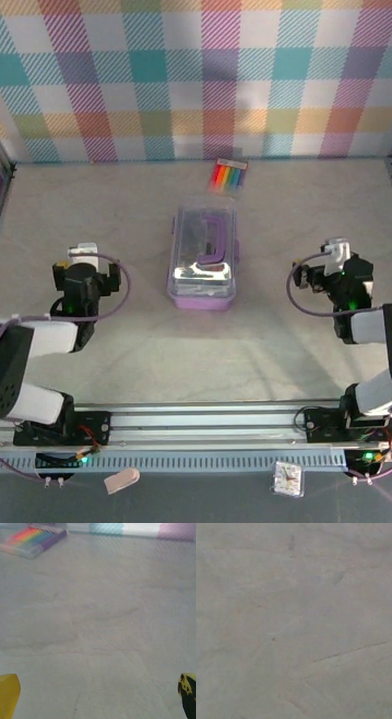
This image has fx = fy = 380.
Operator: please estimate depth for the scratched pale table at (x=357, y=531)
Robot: The camera is 23.0 cm from the scratched pale table at (x=357, y=531).
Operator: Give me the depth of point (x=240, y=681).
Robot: It's 19.3 cm away.
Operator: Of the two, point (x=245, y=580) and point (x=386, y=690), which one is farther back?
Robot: Point (x=245, y=580), I'd say.
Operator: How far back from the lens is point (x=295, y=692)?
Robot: Somewhere near 18.3 cm.
